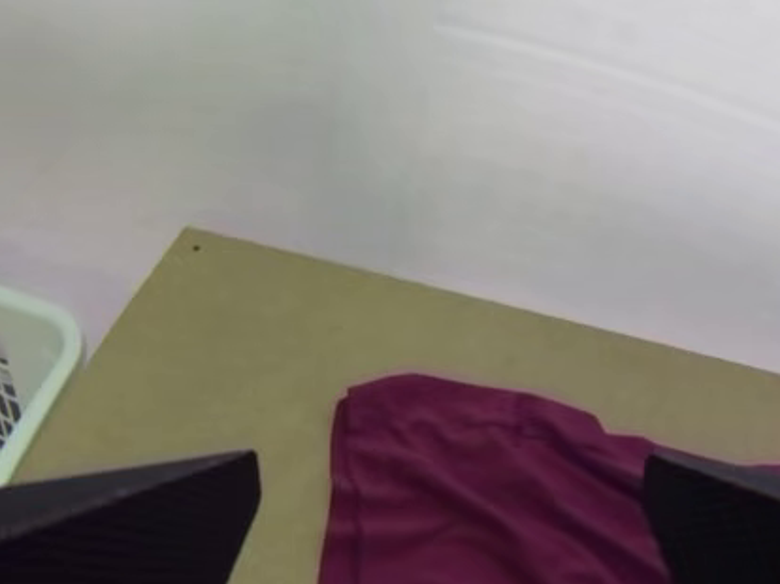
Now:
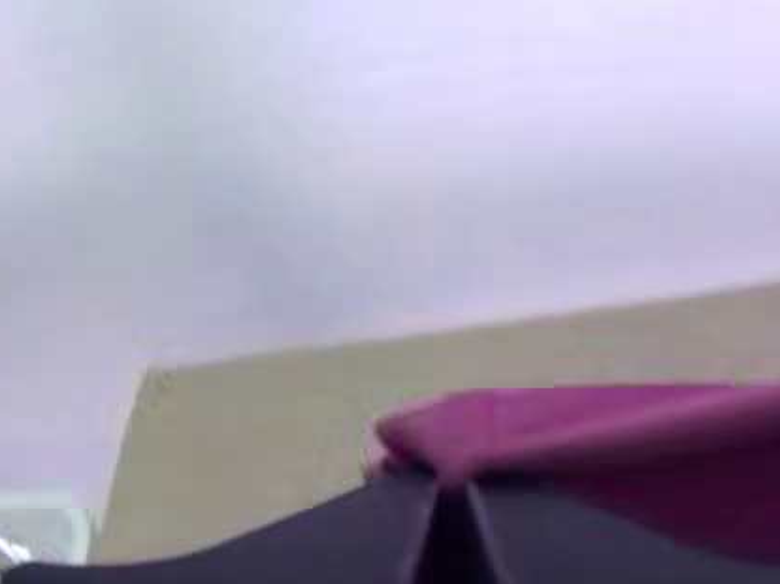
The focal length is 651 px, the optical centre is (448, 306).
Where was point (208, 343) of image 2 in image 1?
[250, 225]
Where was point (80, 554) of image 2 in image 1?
[61, 373]
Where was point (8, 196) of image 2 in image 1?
[123, 17]
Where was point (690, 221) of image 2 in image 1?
[728, 291]
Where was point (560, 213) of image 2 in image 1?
[618, 236]
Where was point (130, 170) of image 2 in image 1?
[250, 39]
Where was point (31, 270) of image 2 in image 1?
[114, 93]
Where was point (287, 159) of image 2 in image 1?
[398, 87]
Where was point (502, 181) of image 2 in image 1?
[579, 186]
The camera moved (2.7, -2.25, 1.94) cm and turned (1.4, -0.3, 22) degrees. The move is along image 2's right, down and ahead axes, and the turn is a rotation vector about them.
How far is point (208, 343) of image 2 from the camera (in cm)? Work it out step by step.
Same point in image 1: (250, 225)
Lens distortion: too large to triangulate
Depth ~ 59.3 cm
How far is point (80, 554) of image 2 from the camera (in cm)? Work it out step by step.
Same point in image 1: (61, 373)
Lens distortion: too large to triangulate
Depth ~ 40.7 cm
